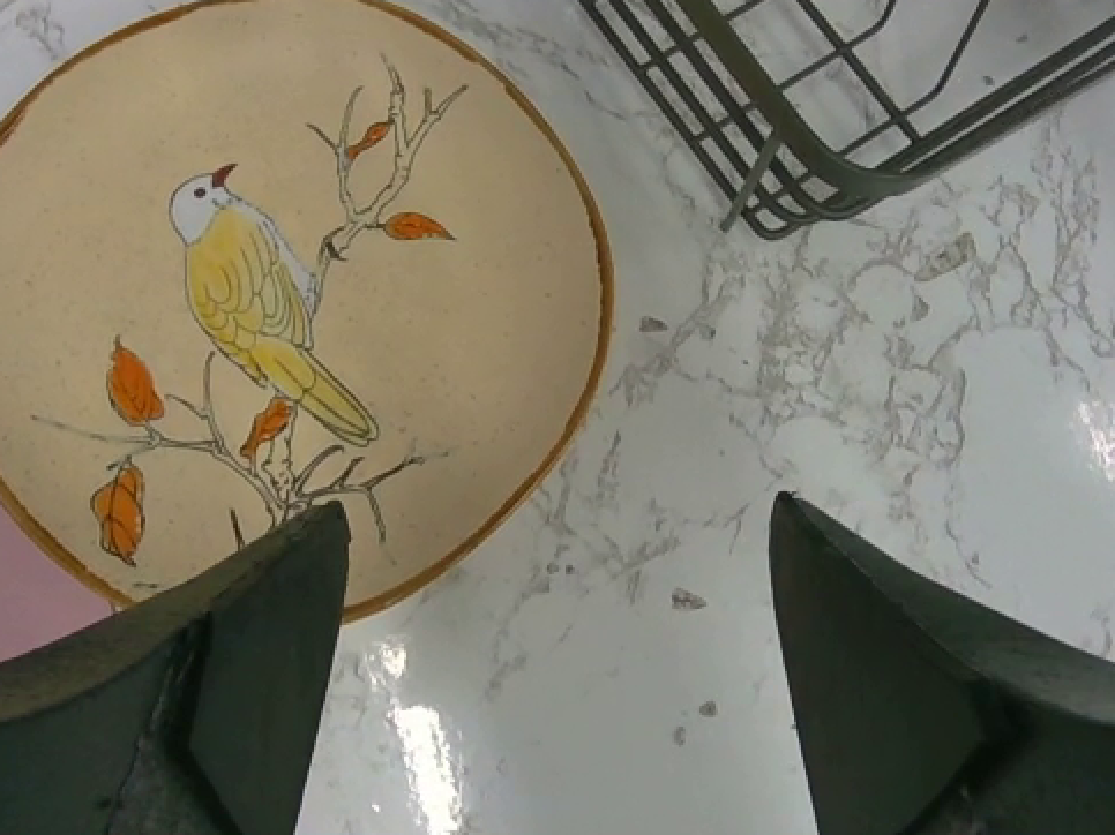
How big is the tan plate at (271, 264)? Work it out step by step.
Actual span: about 19.3 cm
Opposite edges: (13, 510), (525, 101)
Apparent span = sqrt((525 - 13)^2 + (510 - 101)^2) = 655 px
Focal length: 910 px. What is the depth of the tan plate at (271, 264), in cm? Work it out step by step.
Depth = focal length * actual span / apparent span = 910 * 19.3 / 655 = 26.8 cm
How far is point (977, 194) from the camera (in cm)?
31.6
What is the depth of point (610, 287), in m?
0.27
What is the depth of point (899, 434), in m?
0.30
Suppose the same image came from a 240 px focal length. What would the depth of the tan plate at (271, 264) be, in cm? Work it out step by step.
Depth = focal length * actual span / apparent span = 240 * 19.3 / 655 = 7.1 cm
